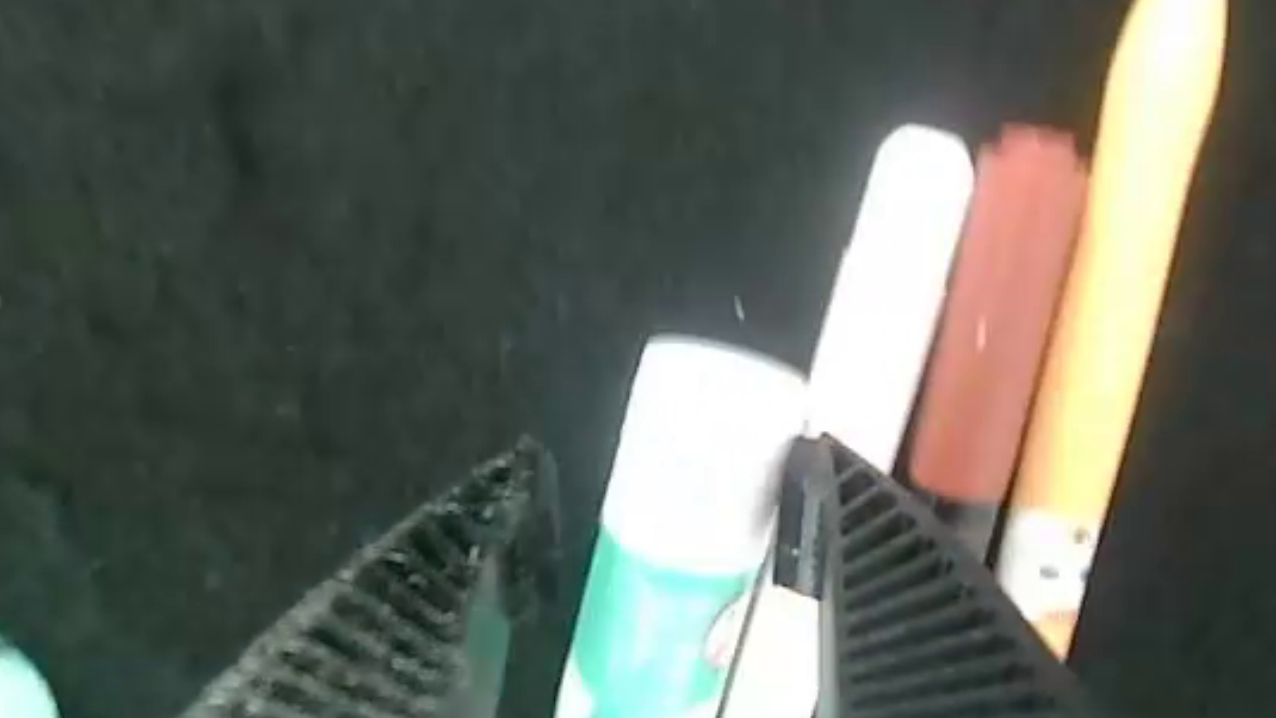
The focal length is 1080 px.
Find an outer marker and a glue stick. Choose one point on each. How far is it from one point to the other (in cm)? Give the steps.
Outer marker: at (1136, 187), depth: about 12.3 cm
Glue stick: at (647, 685), depth: about 12.6 cm
Gap across the image: about 8.0 cm
Depth gap = 12.6 - 12.3 = 0.3 cm
Distance = sqrt(gap across the image^2 + depth gap^2) = sqrt(8.0^2 + 0.3^2) = 8.0 cm
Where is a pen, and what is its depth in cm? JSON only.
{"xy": [888, 294], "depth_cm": 12.8}
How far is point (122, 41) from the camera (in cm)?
12.6
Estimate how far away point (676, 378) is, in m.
0.126
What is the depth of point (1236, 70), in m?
0.126
